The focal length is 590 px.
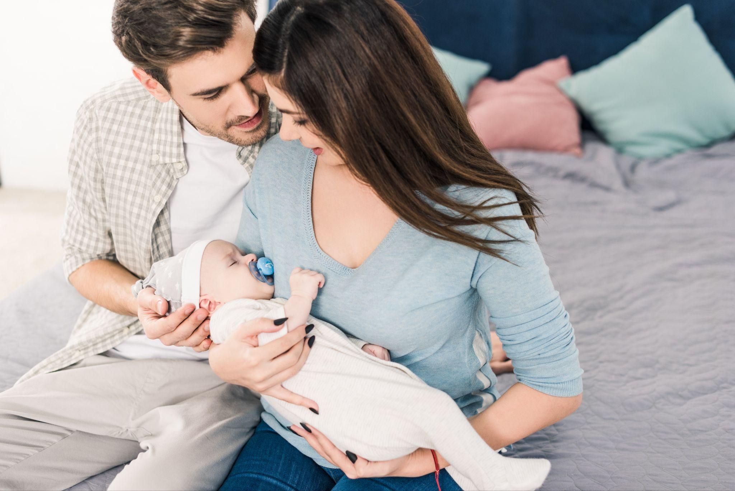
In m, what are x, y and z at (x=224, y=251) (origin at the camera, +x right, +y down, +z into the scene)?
(-0.31, 0.01, 1.26)

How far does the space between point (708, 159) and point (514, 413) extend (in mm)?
1957

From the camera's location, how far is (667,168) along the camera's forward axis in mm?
2502

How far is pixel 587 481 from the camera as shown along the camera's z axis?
1188 millimetres

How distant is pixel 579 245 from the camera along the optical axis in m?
2.04

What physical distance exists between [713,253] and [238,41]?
1.58 metres

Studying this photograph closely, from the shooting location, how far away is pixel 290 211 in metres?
1.19

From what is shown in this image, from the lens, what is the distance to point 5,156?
3.67m

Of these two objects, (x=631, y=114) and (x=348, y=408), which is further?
(x=631, y=114)

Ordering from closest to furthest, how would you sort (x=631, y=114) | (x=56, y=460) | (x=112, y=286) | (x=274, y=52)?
(x=274, y=52) < (x=56, y=460) < (x=112, y=286) < (x=631, y=114)

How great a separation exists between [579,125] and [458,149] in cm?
195

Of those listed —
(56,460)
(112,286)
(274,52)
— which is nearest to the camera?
(274,52)

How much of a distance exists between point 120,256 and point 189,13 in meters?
0.67

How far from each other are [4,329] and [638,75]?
2.68 meters

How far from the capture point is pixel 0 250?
122 inches

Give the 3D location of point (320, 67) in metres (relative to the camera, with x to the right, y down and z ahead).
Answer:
(-0.07, -0.28, 0.93)

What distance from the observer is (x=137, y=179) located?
1.44 m

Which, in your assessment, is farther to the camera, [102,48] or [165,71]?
[102,48]

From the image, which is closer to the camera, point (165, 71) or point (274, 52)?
point (274, 52)

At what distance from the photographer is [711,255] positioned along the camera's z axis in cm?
188

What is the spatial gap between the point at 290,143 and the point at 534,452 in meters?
0.85

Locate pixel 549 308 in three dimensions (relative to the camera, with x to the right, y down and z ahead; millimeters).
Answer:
(313, 108, 1018)

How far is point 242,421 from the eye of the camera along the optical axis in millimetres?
1291
